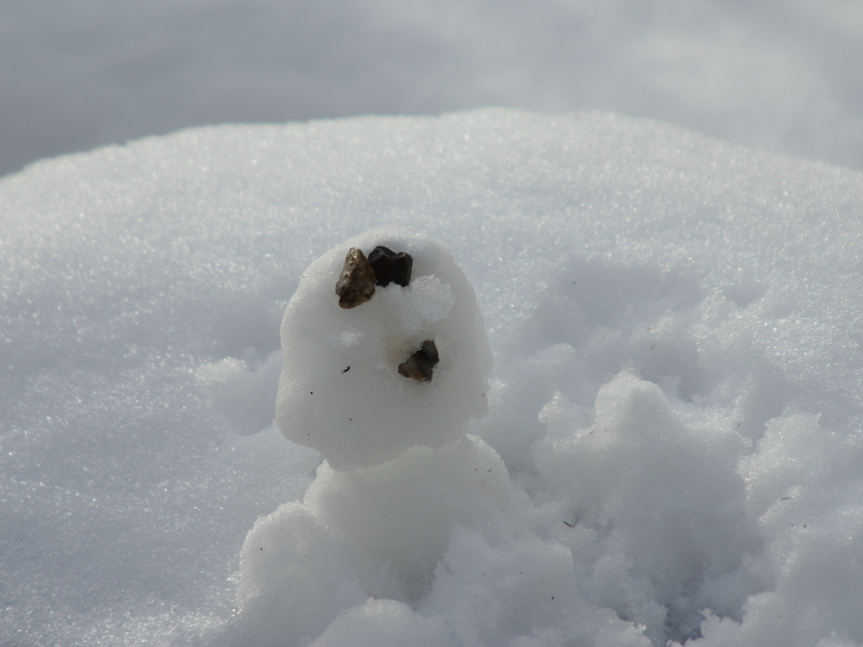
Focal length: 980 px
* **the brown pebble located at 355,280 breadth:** 12 mm
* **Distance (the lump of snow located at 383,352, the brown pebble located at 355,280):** 29 mm
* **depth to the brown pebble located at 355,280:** 330 mm
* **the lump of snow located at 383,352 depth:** 343 mm
